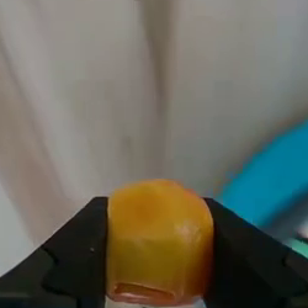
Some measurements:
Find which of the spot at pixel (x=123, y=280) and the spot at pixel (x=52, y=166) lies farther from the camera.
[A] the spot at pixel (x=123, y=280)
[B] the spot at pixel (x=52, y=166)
B

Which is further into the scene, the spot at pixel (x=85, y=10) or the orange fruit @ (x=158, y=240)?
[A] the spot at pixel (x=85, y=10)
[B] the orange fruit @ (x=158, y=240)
A

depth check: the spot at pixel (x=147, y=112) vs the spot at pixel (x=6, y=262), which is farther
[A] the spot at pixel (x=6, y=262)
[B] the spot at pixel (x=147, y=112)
A

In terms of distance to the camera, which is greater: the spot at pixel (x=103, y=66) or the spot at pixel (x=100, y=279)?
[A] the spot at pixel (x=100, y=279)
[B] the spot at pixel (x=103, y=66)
B

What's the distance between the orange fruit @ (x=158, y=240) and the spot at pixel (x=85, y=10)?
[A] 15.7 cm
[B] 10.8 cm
A

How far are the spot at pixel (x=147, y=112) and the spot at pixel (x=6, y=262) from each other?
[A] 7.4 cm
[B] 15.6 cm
B

